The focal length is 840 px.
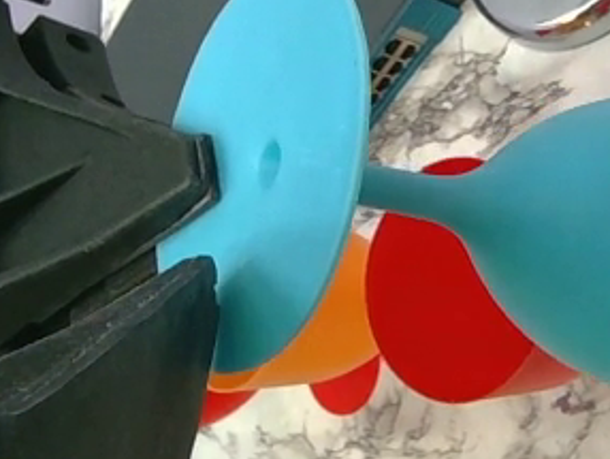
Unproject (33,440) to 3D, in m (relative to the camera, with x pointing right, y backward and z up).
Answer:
(-0.027, -0.092, -0.021)

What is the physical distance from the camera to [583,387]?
42.4 cm

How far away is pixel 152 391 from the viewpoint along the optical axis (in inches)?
4.81

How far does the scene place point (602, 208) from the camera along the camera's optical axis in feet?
0.58

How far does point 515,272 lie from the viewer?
0.599 feet

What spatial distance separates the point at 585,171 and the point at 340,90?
77mm

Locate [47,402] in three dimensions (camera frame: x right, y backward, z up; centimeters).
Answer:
(-2.6, -9.5, -1.8)

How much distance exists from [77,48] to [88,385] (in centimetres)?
17.8

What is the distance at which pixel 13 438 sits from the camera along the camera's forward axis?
88 mm

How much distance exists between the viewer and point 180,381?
5.27 inches

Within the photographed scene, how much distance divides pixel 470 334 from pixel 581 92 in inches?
8.51

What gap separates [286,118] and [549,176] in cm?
6.8

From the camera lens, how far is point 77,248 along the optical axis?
0.18 m

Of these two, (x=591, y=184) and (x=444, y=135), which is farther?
(x=444, y=135)

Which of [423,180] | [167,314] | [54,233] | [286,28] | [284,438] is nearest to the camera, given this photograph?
[167,314]

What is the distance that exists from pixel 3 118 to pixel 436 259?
15.0 centimetres

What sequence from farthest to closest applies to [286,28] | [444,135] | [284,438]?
[284,438] > [444,135] > [286,28]

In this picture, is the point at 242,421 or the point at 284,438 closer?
the point at 284,438

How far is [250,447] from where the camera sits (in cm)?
64.2

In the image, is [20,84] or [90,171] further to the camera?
[20,84]

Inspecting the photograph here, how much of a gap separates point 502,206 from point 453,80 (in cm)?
35.5

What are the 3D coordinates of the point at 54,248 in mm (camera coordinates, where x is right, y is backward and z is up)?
(-53, -194, -4)

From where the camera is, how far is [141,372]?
0.12 m
